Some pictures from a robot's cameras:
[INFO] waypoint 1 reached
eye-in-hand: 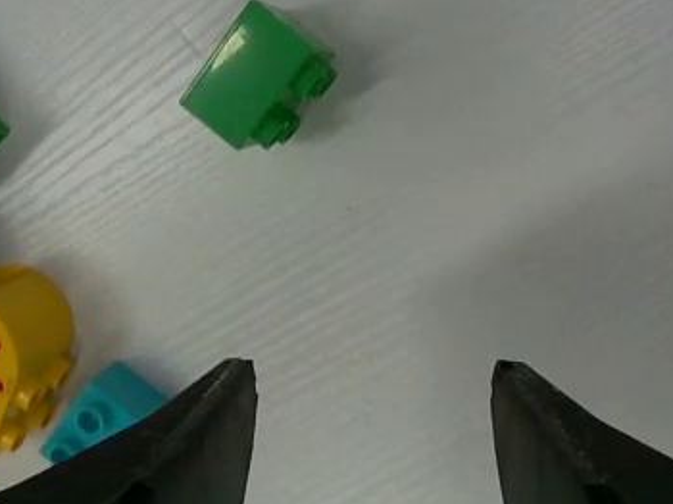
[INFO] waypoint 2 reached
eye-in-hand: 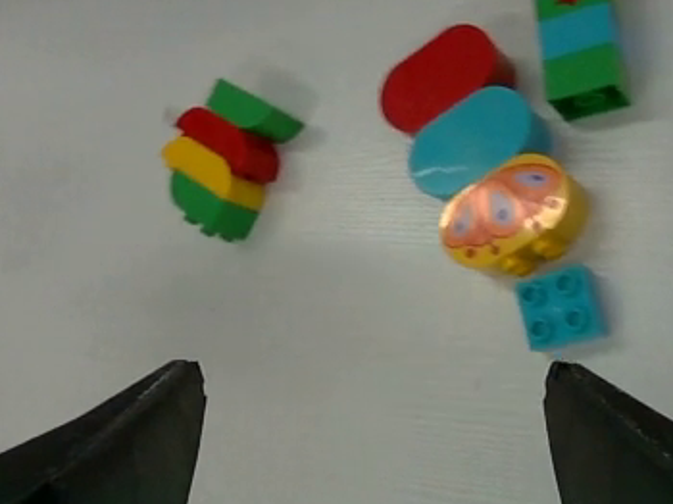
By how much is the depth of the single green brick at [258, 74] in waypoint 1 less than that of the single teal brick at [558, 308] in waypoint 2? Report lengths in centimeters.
14.4 cm
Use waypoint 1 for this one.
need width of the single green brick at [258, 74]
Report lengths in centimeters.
2.8 cm
